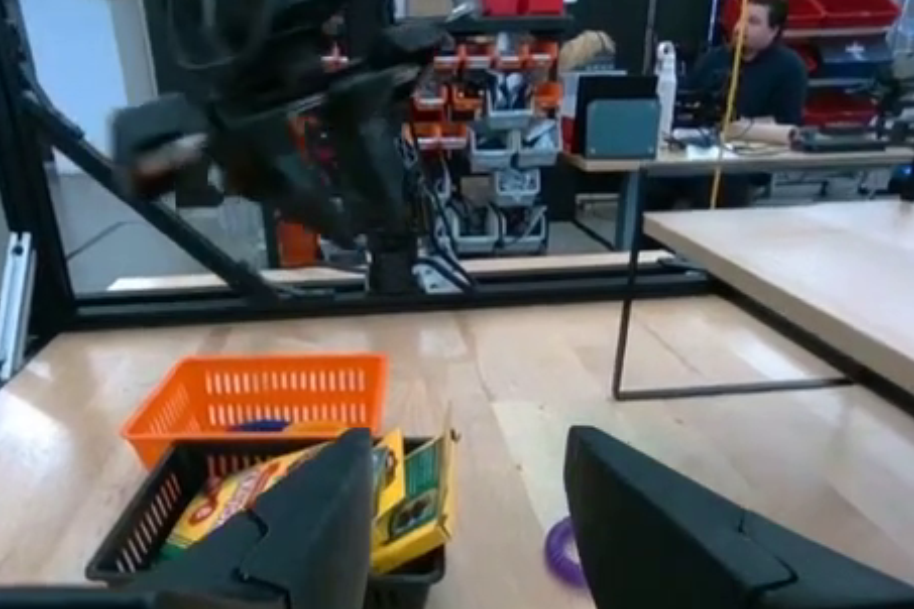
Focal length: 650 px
If this picture were projected onto a translucent screen, which side would the orange tray at 220,392 be on for someone watching from behind it: left or right?
Answer: Right
To drag the orange tray at 220,392 toward the middle of the image, which side of it do you hold, right or left?
Answer: Right
